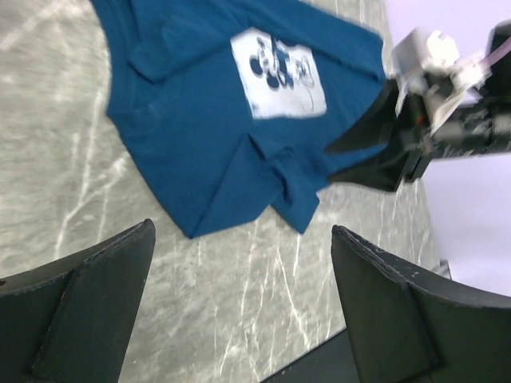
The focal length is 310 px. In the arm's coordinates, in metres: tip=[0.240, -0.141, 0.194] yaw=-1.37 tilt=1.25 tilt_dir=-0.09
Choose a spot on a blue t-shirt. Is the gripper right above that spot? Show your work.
Blue t-shirt: at (233, 93)
Spot straight below the gripper: (119, 250)
Error right in the image ≈ 0.117 m
Error up in the image ≈ 0.209 m
Image right, in the arm's axes = (cos(yaw), sin(yaw)) = (cos(-1.37), sin(-1.37)) = (0.199, -0.980)
Image up, in the arm's axes = (-sin(yaw), cos(yaw)) = (0.980, 0.199)
Move = error right · image right + error up · image up = 0.117 · (0.199, -0.980) + 0.209 · (0.980, 0.199) = (0.228, -0.073) m
Target = tip + move = (0.240, -0.141) + (0.228, -0.073) = (0.468, -0.214) m
Length of the move = √(0.228² + (-0.073)²) = 0.239 m
Lined up (within 0.02 m)? 0.239 ≥ 0.02, so no
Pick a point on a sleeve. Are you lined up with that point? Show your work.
Sleeve: at (200, 27)
Spot straight below the gripper: (119, 250)
Error right in the image ≈ 0.054 m
Error up in the image ≈ 0.264 m
Image right, in the arm's axes = (cos(yaw), sin(yaw)) = (cos(-1.37), sin(-1.37)) = (0.199, -0.980)
Image up, in the arm's axes = (-sin(yaw), cos(yaw)) = (0.980, 0.199)
Move = error right · image right + error up · image up = 0.054 · (0.199, -0.980) + 0.264 · (0.980, 0.199) = (0.269, 0.000) m
Target = tip + move = (0.240, -0.141) + (0.269, 0.000) = (0.509, -0.141) m
Length of the move = √(0.269² + 0.000²) = 0.269 m
Lined up (within 0.02 m)? 0.269 ≥ 0.02, so no
